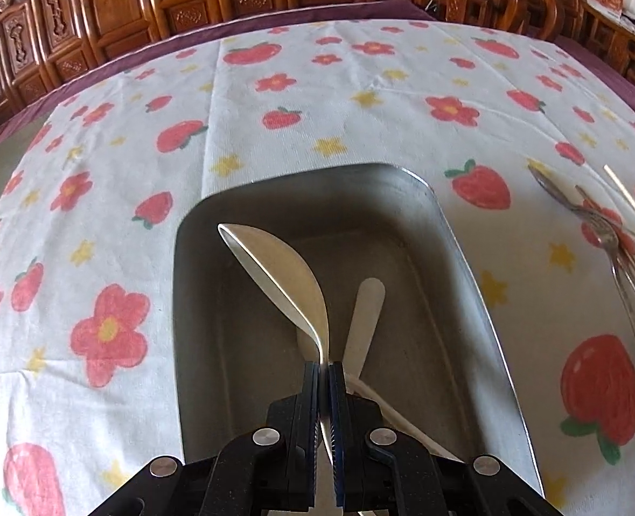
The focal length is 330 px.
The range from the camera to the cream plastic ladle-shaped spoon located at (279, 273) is 124 millimeters.
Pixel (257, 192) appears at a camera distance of 163 millimeters.
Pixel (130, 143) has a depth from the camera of 293 millimeters.
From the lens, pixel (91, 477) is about 128 millimeters away.
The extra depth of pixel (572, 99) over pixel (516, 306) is 150 millimeters.
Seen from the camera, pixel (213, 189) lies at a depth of 237 millimeters.
